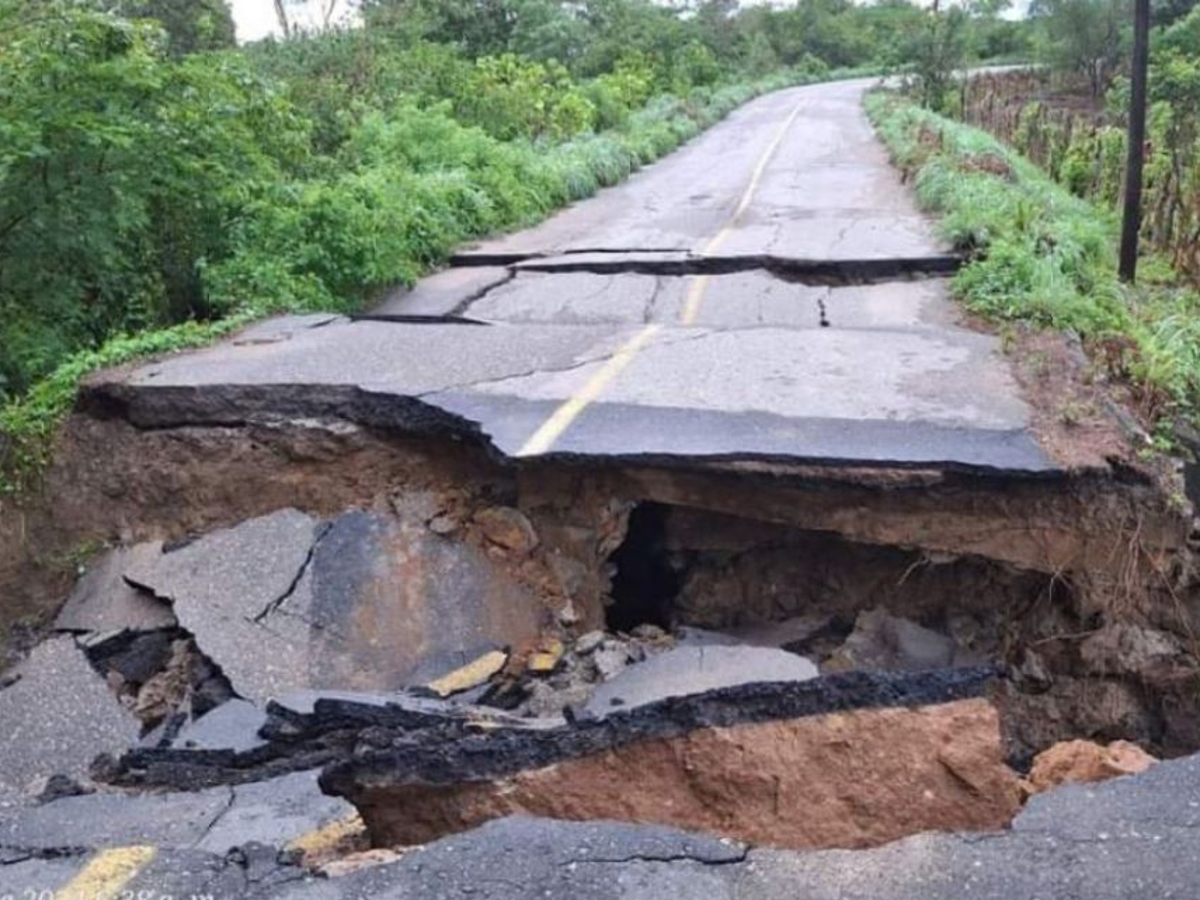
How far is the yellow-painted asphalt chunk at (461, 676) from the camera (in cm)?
526.6
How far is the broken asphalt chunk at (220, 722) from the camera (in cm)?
462.9
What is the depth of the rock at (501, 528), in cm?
599.2
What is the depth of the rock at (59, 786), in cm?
409.4
